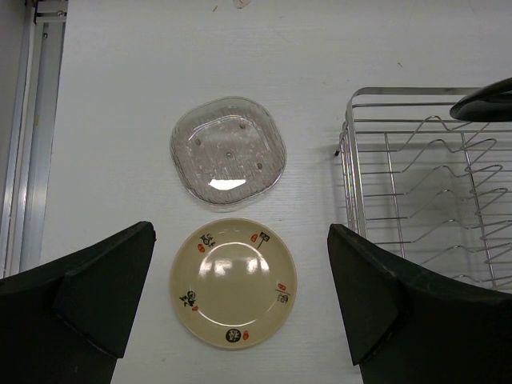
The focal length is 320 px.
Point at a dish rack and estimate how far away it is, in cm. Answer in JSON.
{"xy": [427, 175], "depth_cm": 43.6}
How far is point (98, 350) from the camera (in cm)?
9.9
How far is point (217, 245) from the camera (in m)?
0.40
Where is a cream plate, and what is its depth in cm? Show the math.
Location: (234, 276)
Opposite edges: (234, 219), (234, 348)
Size in the image = 348 - 219 = 129 px
True size ≈ 15.2 cm
Depth = focal length * true size / size in the image = 320 * 15.2 / 129 = 37.7 cm
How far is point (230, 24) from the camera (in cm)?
48.0
